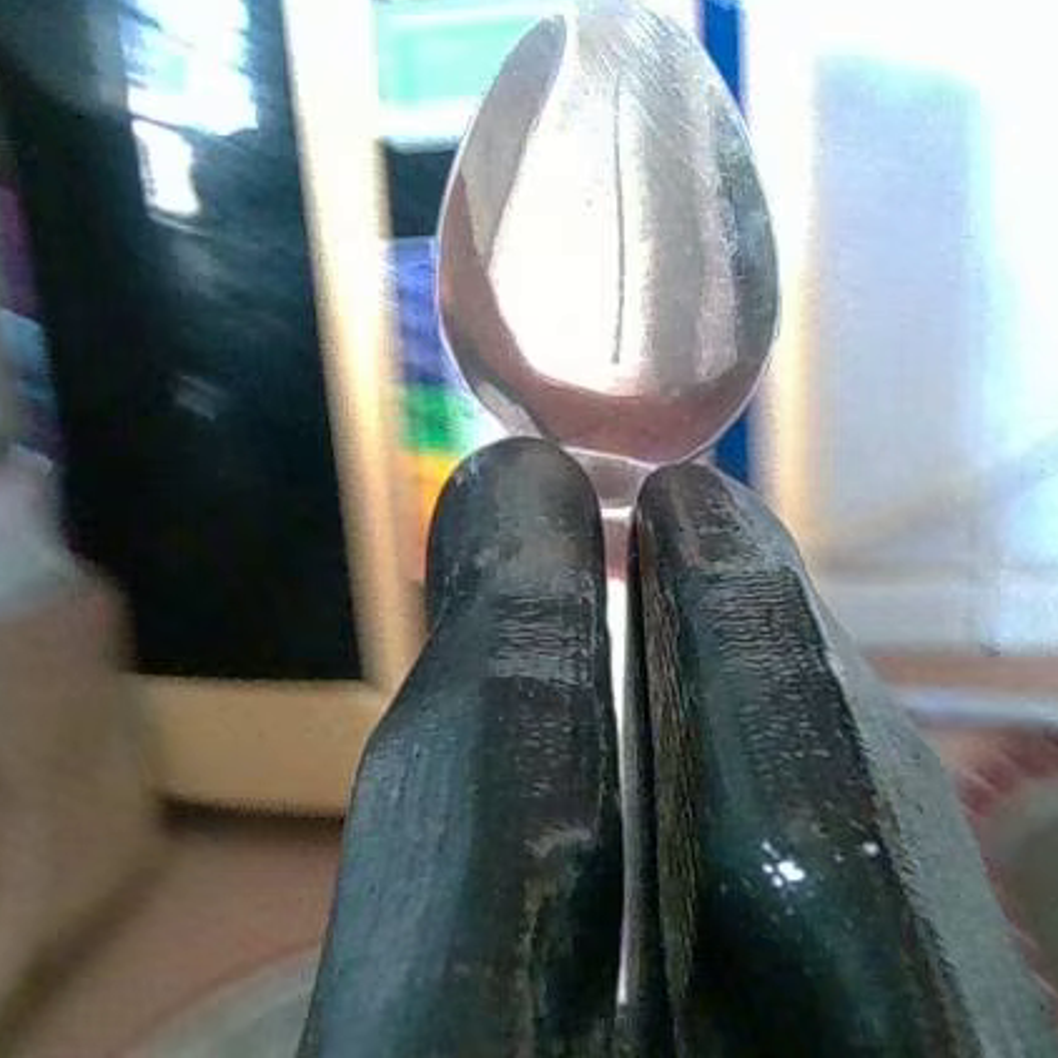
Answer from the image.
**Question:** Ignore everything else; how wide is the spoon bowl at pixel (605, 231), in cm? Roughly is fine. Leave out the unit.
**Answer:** 4

